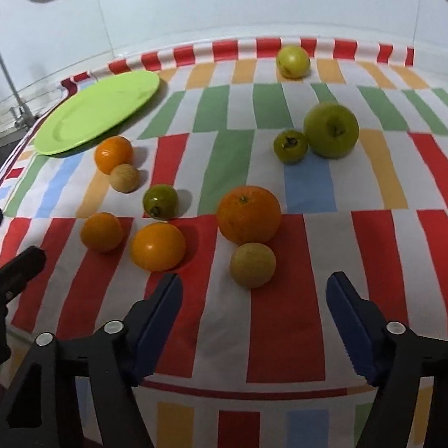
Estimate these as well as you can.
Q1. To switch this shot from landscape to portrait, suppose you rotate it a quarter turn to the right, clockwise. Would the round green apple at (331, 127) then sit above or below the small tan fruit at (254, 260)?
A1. below

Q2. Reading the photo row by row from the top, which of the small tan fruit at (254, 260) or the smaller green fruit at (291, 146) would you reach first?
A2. the smaller green fruit

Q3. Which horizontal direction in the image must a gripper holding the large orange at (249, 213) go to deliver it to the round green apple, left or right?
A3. right

